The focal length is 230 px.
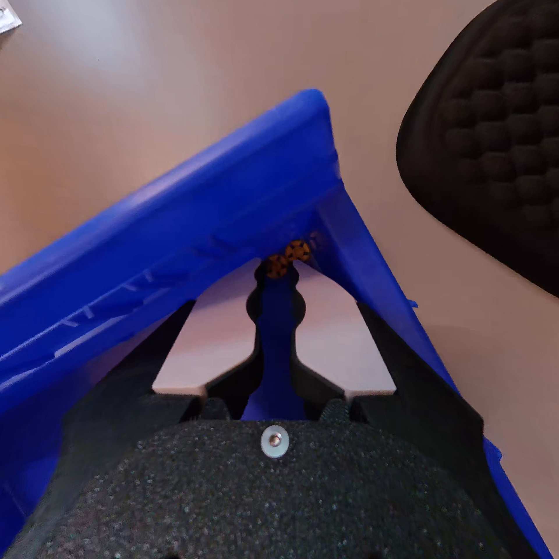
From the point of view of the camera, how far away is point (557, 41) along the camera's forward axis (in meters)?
0.118

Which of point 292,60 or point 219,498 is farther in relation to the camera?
point 292,60

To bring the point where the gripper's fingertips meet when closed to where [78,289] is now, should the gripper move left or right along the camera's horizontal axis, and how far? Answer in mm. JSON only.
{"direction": "left", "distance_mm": 54}

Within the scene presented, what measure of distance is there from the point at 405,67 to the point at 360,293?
0.470 ft

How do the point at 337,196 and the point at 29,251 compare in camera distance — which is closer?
the point at 337,196

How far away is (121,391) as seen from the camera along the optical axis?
0.201 feet

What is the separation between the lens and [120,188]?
0.493 feet

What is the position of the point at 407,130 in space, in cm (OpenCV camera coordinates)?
(7.3, -8.4, 13.3)

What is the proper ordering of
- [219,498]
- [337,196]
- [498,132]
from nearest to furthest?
1. [219,498]
2. [337,196]
3. [498,132]

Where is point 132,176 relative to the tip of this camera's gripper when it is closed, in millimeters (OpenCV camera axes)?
(-93, -57, 6)

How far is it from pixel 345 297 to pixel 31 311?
9.9 cm

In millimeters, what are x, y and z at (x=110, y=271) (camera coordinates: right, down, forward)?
(-47, -2, 65)

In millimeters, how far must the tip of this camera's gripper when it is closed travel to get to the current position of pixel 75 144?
150

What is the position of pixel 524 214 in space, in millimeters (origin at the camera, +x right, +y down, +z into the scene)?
(129, -34, 124)

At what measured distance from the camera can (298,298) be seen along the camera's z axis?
3.87 inches

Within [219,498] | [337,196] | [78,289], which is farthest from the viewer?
[337,196]

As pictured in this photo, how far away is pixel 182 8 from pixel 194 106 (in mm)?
58

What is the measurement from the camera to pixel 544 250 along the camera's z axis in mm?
126

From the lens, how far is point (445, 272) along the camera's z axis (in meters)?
0.145

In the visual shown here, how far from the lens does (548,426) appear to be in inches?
5.80

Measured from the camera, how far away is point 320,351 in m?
0.074

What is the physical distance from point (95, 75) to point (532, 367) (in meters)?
0.328

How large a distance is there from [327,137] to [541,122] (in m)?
0.144

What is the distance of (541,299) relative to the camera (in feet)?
0.471

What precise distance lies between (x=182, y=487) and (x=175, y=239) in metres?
0.056

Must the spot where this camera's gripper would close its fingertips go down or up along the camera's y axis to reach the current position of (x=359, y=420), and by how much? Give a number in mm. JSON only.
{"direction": "down", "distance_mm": 45}

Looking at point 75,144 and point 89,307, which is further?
point 75,144
